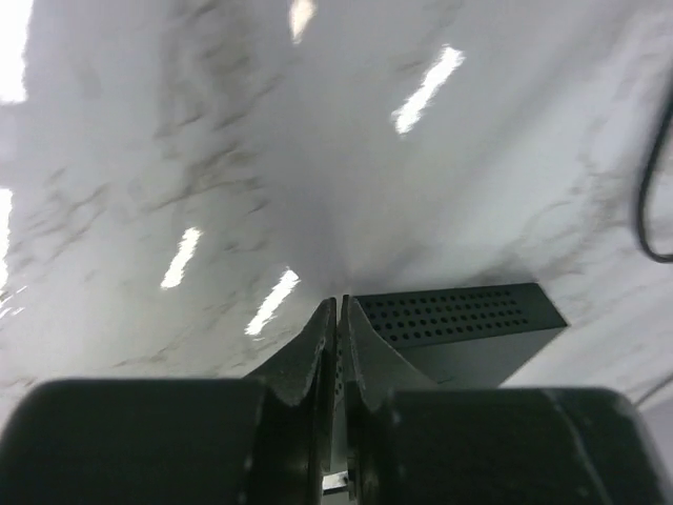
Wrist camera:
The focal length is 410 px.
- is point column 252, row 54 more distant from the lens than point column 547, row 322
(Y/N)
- N
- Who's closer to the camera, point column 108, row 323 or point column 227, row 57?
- Point column 227, row 57 is nearer the lens.
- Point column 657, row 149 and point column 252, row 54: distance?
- Just about 14.4 centimeters.
